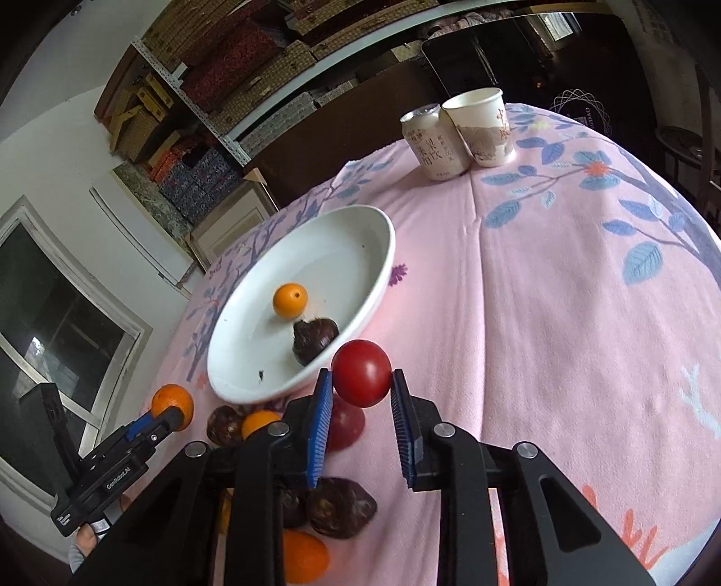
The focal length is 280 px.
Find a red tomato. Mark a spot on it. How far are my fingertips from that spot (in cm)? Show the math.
Where the fingertips would meet: at (364, 384), depth ≈ 12.9 cm
Red tomato: at (361, 365), depth ≈ 11.3 cm
Forward = object depth - fingertip depth = 11.3 - 12.9 = -1.6 cm
Right of the fingertips ≈ -0.1 cm
Down from the fingertips ≈ -1.3 cm
Total distance = √(forward² + right² + down²) = √((-1.6)² + (-0.1)² + (-1.3)²) = 2.1 cm
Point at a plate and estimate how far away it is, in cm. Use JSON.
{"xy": [339, 255], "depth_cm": 31.4}
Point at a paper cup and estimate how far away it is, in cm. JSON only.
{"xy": [476, 112], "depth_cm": 21.4}
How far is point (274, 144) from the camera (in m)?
1.001
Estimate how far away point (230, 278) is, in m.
0.511
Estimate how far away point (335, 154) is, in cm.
100.0
